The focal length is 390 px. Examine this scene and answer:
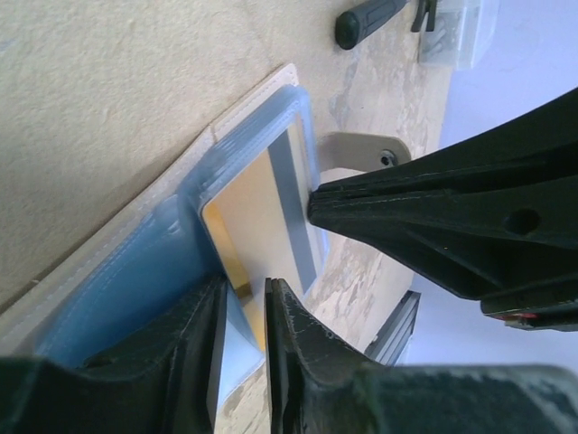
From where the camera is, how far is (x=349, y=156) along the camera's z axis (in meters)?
0.204

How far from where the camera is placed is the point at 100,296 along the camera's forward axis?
0.105 m

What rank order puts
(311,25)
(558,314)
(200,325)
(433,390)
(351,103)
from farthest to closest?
(351,103)
(311,25)
(558,314)
(200,325)
(433,390)

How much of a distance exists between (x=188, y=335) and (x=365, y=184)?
97mm

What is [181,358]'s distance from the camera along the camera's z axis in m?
0.081

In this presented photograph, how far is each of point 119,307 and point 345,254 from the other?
0.677 ft

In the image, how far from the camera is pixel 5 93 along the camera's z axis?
0.255 ft

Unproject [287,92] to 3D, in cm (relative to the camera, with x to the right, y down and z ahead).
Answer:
(-0.1, -5.1, 15.9)

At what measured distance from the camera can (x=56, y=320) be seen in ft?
0.311

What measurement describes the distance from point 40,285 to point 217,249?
0.056 meters

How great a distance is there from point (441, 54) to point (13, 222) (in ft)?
1.160

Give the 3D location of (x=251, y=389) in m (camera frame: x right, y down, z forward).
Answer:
(-0.021, 0.093, 0.208)

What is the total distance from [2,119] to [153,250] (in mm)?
54

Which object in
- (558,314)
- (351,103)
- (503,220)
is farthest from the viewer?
(351,103)

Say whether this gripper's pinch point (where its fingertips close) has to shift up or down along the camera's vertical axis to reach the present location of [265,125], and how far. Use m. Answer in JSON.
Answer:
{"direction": "up", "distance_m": 0.059}

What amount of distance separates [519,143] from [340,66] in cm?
11.8

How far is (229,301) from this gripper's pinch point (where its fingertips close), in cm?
1.6

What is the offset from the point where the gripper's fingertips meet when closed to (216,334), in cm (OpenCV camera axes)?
(-0.8, 1.5, -1.6)

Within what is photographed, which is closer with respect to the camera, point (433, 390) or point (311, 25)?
point (433, 390)

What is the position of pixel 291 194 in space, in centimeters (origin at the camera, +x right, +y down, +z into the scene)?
(0.1, -1.0, 17.0)

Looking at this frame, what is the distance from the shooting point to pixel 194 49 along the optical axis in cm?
12.2

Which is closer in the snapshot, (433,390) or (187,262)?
(433,390)

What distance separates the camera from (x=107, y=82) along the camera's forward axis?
98 millimetres

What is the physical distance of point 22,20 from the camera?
7.8 centimetres

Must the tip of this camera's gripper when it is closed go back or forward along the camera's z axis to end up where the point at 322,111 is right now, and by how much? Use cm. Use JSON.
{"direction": "forward", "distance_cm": 6.4}

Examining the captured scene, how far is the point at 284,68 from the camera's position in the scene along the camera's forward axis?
0.168m
